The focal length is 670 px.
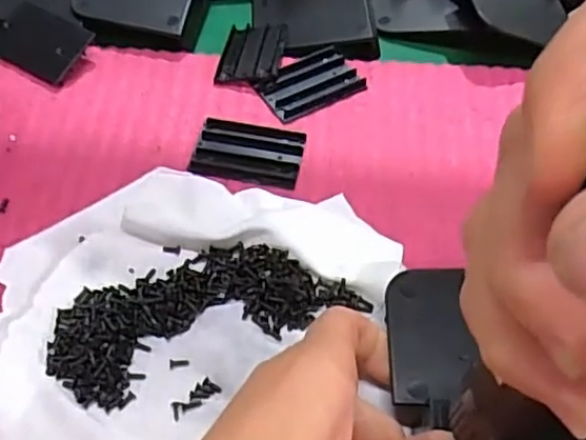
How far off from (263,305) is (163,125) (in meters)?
0.123

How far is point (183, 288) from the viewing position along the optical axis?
292 millimetres

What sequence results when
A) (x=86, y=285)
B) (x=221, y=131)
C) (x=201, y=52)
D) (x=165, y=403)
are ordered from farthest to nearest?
(x=201, y=52), (x=221, y=131), (x=86, y=285), (x=165, y=403)

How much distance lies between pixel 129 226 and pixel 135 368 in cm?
6.5

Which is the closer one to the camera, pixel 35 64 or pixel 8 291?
pixel 8 291

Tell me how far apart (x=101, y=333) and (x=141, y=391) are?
0.030m

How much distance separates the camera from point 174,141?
34.7cm

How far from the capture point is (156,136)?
1.145 feet

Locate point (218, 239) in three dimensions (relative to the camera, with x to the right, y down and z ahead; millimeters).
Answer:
(-34, 9, 304)

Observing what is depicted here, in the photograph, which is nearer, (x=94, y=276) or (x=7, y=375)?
(x=7, y=375)

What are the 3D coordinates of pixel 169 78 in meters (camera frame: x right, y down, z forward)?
(-0.069, -0.079, 0.376)

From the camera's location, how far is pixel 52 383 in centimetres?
26.7

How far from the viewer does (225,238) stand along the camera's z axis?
305mm

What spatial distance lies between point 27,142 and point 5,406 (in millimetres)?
143

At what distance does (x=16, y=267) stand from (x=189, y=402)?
0.101 m

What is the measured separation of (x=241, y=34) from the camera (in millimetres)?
399

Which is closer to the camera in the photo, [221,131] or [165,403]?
[165,403]

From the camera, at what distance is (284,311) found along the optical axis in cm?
28.4

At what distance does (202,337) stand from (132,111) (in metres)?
0.142

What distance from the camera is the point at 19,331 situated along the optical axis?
27.7cm

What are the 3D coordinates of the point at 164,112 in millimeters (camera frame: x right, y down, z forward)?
(-69, -58, 360)

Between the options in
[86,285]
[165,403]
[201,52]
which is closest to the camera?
[165,403]

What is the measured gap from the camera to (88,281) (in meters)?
0.292
